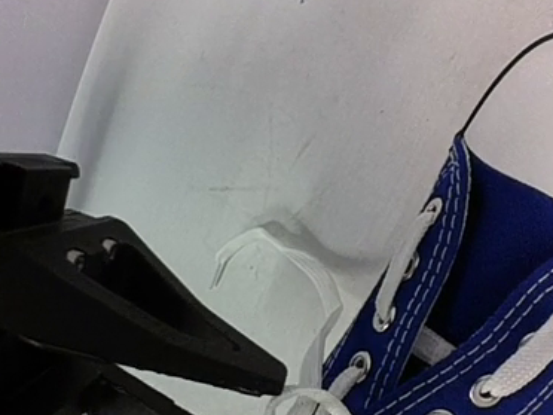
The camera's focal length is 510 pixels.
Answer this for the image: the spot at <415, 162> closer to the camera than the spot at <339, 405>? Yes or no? No.
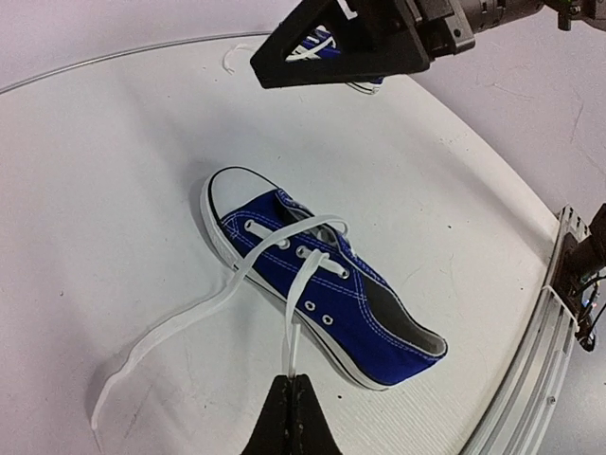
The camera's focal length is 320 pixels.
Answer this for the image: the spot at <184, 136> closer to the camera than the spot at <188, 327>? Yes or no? No.
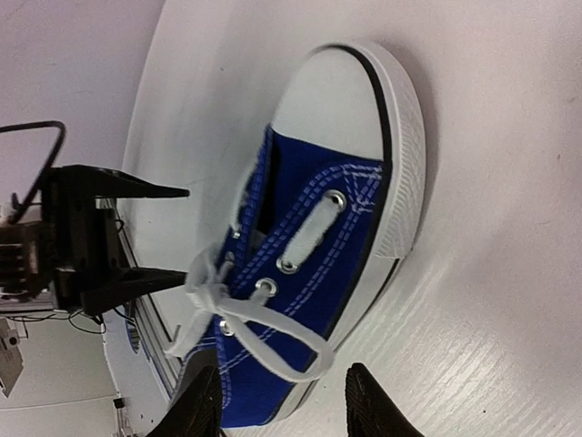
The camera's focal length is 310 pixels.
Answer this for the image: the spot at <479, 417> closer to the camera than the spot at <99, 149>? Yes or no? Yes.
